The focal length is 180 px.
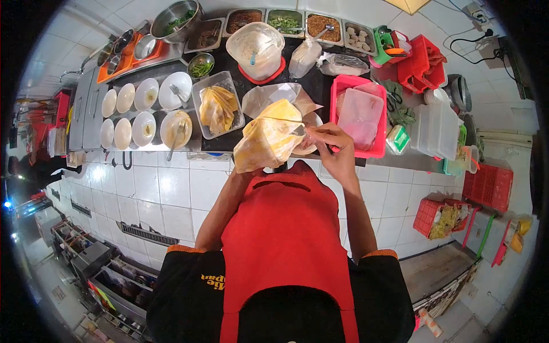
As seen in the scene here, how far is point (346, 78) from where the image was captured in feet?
1.786

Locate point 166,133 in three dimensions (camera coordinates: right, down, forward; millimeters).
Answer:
(-464, -177, 632)

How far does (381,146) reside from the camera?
592 millimetres

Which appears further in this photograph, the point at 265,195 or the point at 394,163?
the point at 394,163

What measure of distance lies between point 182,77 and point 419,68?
1049 millimetres

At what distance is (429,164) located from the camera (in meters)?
0.721

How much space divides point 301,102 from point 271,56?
205mm

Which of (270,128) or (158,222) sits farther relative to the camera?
(158,222)

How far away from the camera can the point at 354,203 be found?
0.372 metres

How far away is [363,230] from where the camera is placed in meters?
0.385

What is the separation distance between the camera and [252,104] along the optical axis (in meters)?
0.619

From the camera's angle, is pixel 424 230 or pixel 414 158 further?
pixel 424 230

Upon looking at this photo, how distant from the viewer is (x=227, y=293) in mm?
201

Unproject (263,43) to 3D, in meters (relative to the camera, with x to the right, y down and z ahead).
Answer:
(-0.042, -0.463, 0.493)

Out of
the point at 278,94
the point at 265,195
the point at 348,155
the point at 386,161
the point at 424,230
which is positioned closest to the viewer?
the point at 348,155

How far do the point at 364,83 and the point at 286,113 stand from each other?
437 millimetres

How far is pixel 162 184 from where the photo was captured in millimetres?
1610

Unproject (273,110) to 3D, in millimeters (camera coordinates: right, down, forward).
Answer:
(-4, -134, 352)

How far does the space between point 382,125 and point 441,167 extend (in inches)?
26.11

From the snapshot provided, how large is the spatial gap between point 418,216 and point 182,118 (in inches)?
99.66

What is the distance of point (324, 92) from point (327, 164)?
0.436 meters

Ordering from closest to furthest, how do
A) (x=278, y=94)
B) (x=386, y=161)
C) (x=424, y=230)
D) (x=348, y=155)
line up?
(x=348, y=155) → (x=278, y=94) → (x=386, y=161) → (x=424, y=230)

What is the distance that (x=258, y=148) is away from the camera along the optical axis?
36.6 cm
